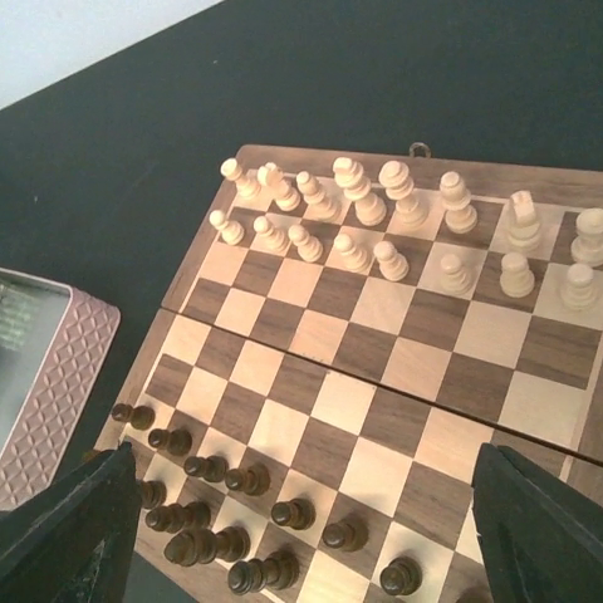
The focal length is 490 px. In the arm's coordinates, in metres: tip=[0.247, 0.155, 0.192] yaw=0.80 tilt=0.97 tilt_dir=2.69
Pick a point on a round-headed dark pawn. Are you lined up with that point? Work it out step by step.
Round-headed dark pawn: at (294, 514)
Going straight down, the gripper lands at: (448, 509)
Error right in the picture ≈ -0.070 m
Error up in the picture ≈ -0.001 m
Picture right, in the arm's axes = (cos(yaw), sin(yaw)) = (cos(0.80), sin(0.80)) = (0.697, 0.717)
Picture up, in the arm's axes = (-sin(yaw), cos(yaw)) = (-0.717, 0.697)
Move = error right * picture right + error up * picture up = -0.070 * (0.697, 0.717) + (-0.001) * (-0.717, 0.697) = (-0.048, -0.051) m
New position = tip + move = (0.247, 0.155) + (-0.048, -0.051) = (0.199, 0.104) m
Length of the move = sqrt((-0.048)^2 + (-0.051)^2) = 0.070 m
Lined up (within 0.02 m)? 0.070 >= 0.02, so no
